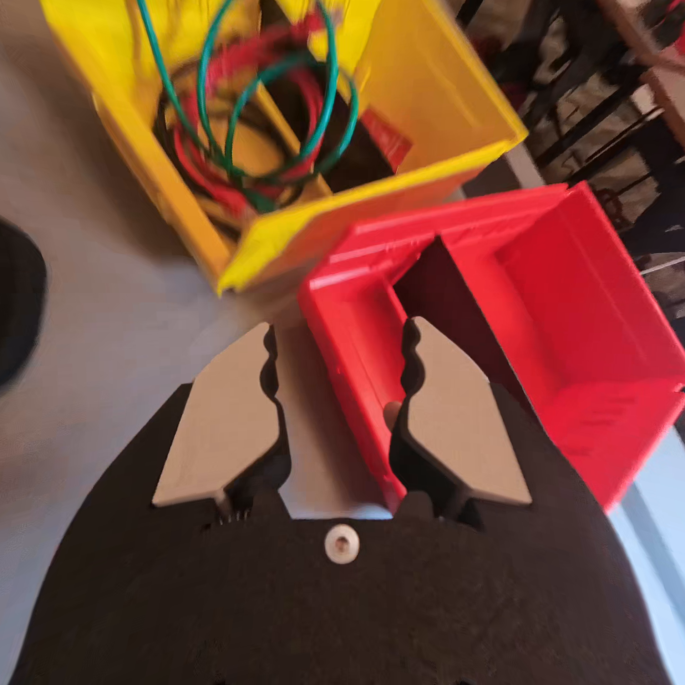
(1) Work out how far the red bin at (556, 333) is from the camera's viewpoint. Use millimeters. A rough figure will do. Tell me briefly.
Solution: Maybe 333 mm.
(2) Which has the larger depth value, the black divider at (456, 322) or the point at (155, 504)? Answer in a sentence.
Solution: The black divider at (456, 322), it's more distant.
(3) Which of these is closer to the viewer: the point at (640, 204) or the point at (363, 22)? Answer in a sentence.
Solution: The point at (363, 22) is nearer the lens.
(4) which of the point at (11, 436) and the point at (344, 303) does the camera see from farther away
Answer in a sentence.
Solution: The point at (344, 303) is deeper.
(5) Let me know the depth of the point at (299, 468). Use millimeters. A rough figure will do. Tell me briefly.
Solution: Close to 209 mm.
